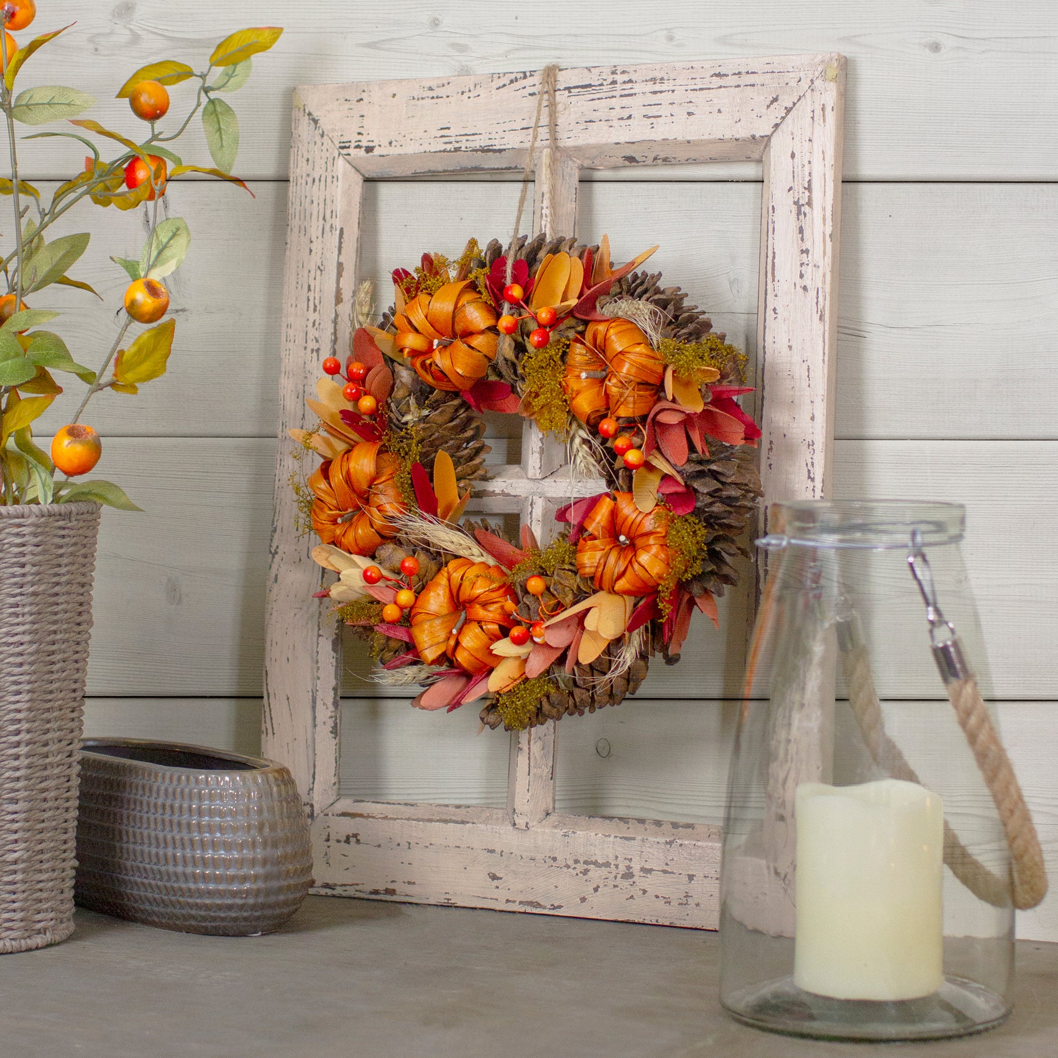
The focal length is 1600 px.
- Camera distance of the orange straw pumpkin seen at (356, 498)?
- 113.1 cm.
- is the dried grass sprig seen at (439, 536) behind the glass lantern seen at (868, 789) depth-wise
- Yes.
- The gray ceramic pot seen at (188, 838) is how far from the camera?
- 103.4 cm.
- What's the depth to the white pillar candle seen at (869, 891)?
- 87.1 cm.
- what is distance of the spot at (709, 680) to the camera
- 117.6 cm.
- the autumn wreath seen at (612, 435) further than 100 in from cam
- No.
